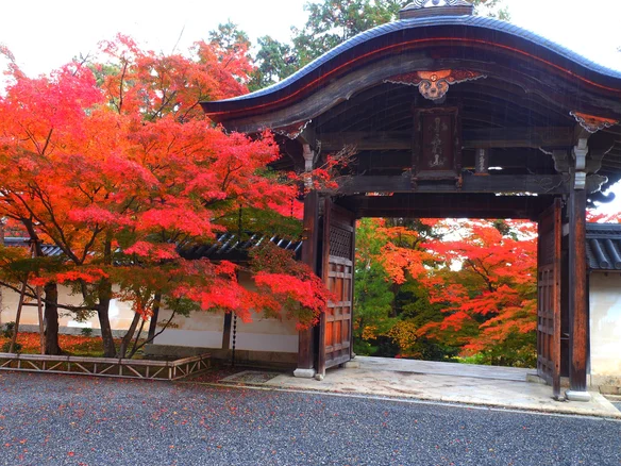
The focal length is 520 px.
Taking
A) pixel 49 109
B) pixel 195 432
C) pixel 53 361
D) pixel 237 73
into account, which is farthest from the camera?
pixel 237 73

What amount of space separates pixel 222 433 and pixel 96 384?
3.18 m

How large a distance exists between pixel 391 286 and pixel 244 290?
9761mm

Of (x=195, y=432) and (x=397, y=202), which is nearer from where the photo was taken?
(x=195, y=432)

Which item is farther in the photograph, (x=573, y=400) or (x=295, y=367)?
(x=295, y=367)

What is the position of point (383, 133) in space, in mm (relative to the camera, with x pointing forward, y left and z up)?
(8274, -1149, 1569)

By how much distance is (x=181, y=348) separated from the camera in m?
10.6

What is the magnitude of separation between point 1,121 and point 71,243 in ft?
7.79

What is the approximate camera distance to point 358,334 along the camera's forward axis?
14.8m

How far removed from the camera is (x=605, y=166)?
9047 mm

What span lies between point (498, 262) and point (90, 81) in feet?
30.5

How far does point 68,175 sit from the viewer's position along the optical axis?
7035 mm

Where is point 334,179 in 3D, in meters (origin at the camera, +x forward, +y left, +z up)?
(8.37, -0.38, 0.86)

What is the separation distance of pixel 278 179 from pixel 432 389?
4061 mm

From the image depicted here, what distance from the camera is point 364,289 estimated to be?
14128mm

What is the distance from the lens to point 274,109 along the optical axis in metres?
7.87

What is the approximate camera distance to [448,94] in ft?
26.6

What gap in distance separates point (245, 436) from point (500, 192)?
17.0ft

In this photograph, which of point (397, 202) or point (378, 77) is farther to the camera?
point (397, 202)

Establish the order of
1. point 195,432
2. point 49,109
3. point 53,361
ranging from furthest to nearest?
point 53,361 → point 49,109 → point 195,432

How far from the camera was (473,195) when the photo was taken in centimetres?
967

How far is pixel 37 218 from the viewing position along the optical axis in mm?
8054

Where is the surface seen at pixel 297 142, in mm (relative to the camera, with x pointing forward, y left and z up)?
(8682, 220, 1506)
